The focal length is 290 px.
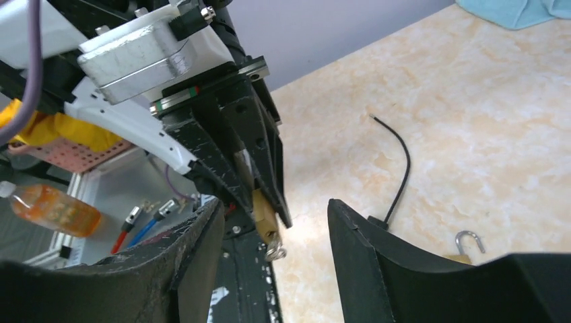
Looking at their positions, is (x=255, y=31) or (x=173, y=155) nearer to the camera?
(x=173, y=155)

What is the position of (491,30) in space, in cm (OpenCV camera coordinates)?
(42.1, -27.3, 58.9)

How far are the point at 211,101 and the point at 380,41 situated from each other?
2.109 ft

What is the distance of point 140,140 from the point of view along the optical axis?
459mm

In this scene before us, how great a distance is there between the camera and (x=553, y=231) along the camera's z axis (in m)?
0.375

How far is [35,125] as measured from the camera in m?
0.681

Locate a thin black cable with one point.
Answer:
(408, 168)

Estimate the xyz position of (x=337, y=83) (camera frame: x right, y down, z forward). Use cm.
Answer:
(12.0, -18.6, 67.9)

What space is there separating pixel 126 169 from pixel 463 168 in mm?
811

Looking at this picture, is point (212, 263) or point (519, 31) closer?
point (212, 263)

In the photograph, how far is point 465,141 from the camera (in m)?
0.486

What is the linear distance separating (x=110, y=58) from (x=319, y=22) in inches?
26.00

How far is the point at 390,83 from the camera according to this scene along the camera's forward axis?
0.615 metres

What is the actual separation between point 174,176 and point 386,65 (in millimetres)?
562

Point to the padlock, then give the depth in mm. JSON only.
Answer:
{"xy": [262, 217], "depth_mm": 209}

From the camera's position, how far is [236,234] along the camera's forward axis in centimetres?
55.1

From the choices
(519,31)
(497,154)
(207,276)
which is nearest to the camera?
(207,276)

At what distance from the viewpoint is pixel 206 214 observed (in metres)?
0.117

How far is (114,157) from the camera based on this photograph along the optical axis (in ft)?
2.790
